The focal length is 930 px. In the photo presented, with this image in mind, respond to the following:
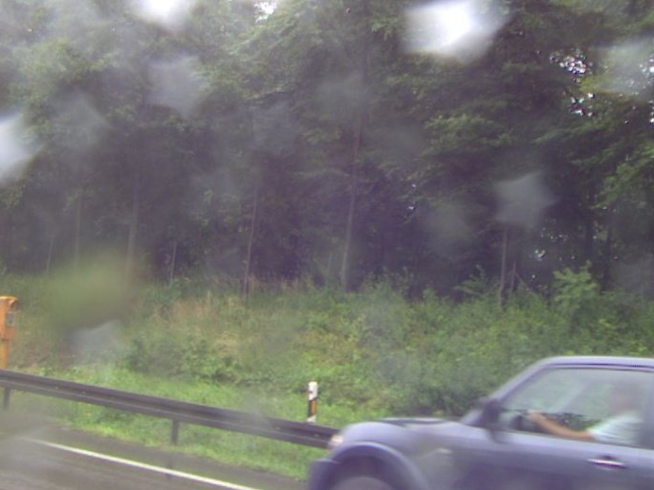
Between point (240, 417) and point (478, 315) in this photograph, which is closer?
point (240, 417)

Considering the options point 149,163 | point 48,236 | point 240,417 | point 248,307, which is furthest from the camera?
point 48,236

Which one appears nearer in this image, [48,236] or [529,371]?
[529,371]

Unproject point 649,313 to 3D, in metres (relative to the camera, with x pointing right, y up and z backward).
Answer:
(6.04, -1.25, -17.36)

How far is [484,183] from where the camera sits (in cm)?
1976

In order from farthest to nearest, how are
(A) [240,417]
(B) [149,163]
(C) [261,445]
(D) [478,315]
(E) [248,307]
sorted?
(B) [149,163] > (E) [248,307] > (D) [478,315] > (C) [261,445] > (A) [240,417]

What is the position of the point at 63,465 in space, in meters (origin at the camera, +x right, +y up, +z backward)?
(-2.99, -2.42, -10.44)

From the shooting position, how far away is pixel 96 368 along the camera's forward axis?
19.3 metres

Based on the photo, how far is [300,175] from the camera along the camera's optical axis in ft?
82.5

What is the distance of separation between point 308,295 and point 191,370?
6240 mm

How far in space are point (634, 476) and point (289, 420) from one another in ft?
32.4

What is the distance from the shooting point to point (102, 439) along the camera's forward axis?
14273 millimetres

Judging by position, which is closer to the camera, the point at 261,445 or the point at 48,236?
the point at 261,445

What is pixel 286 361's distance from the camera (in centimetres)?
1795

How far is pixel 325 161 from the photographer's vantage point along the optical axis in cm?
2459

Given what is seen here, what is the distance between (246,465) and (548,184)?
990 cm

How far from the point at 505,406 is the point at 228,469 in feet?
14.7

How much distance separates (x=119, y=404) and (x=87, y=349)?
6072mm

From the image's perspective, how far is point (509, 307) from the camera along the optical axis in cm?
1960

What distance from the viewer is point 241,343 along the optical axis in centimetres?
1797

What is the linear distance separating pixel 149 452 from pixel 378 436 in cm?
342

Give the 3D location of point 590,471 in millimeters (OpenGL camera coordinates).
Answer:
(1709, -1417, -5921)

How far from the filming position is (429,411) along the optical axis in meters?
15.1
